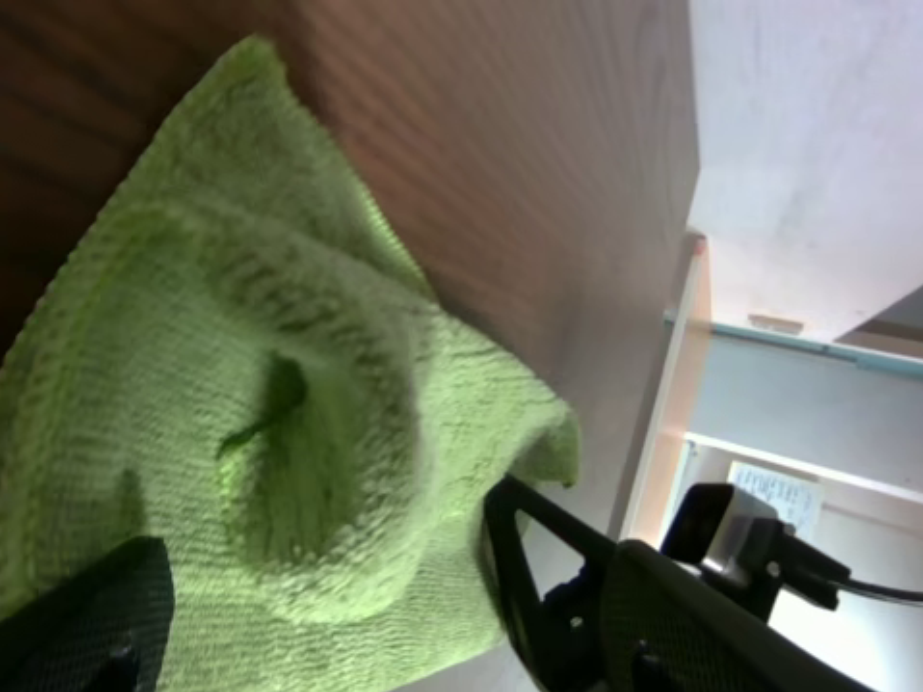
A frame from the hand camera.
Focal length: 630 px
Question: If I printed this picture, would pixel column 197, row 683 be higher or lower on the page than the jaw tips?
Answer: Lower.

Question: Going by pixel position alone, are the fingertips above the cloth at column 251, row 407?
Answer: No.

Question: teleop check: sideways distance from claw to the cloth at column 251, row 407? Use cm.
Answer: Left by 2.3 centimeters.

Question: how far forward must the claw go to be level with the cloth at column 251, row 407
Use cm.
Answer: 2.7 centimeters.

